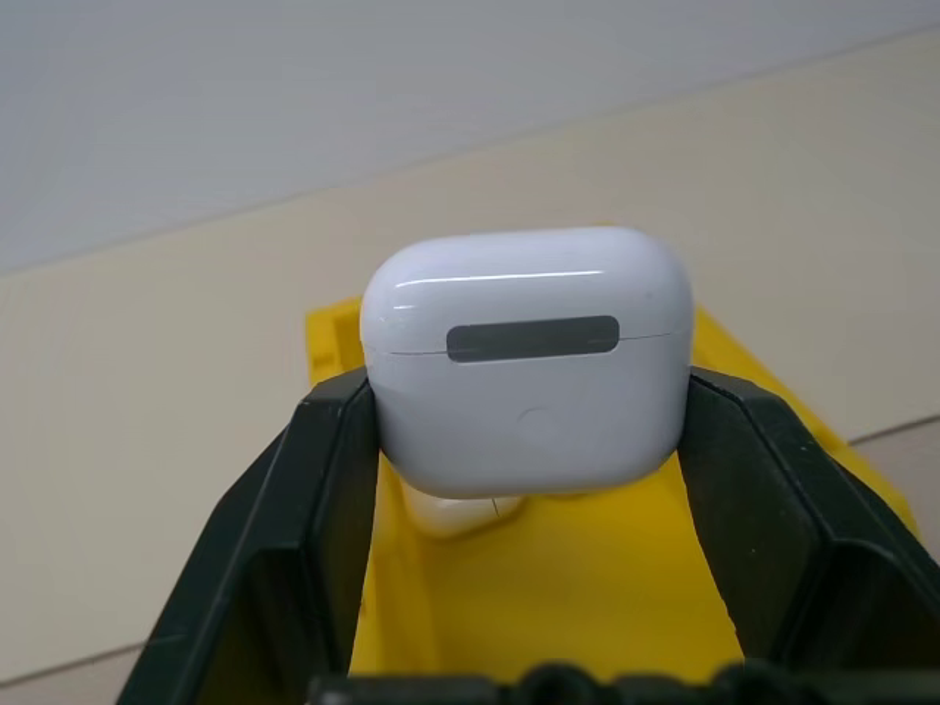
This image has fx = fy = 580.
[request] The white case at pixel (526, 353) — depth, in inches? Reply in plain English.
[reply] The white case at pixel (526, 353) lies at roughly 3.2 in from the camera.
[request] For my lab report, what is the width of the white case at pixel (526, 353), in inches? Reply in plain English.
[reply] The white case at pixel (526, 353) has a width of 1.9 in.
